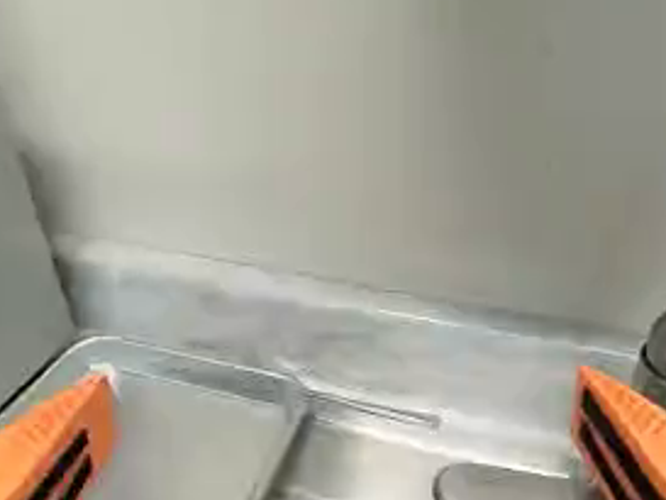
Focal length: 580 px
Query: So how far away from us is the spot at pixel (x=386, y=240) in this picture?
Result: 0.459 meters.
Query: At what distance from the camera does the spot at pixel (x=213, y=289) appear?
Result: 0.512 meters.
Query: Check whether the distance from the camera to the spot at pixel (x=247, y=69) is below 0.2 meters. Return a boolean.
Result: False
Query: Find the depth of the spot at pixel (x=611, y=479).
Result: 0.156 meters.
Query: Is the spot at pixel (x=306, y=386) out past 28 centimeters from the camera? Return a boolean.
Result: True
